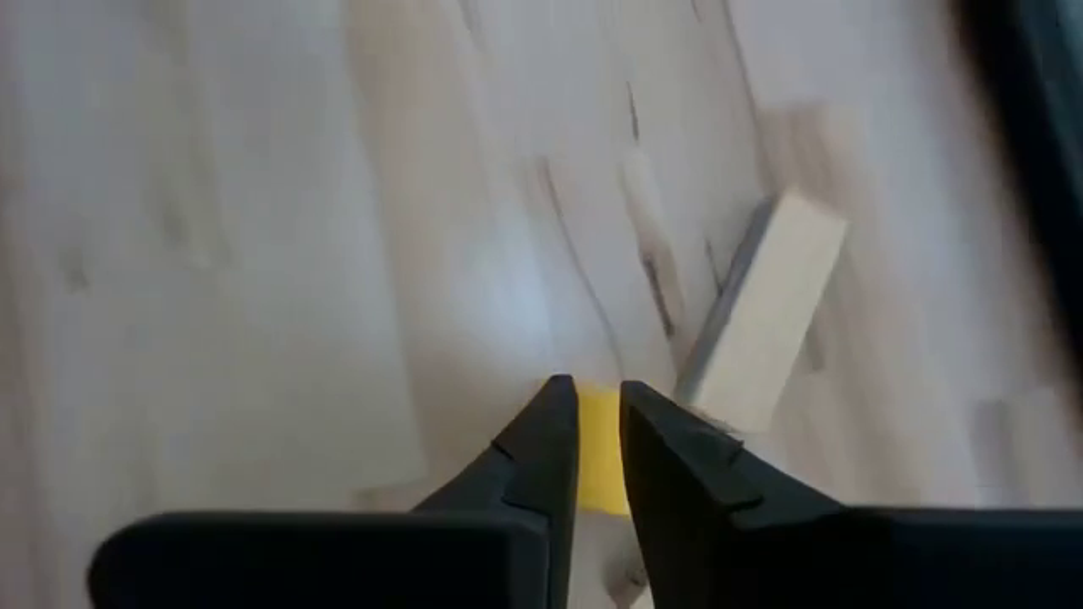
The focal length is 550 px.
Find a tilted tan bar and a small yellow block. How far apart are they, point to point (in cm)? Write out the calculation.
Tilted tan bar: pixel (757, 296), depth: about 16.1 cm
Small yellow block: pixel (596, 457), depth: about 13.6 cm
Difference across the image: about 6.4 cm
Depth difference = 16.1 - 13.6 = 2.5 cm
Distance = sqrt(difference across the image^2 + depth difference^2) = sqrt(6.4^2 + 2.5^2) = 6.9 cm
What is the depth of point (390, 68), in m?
0.17
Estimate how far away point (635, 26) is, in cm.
18.3
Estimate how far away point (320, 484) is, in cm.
14.8
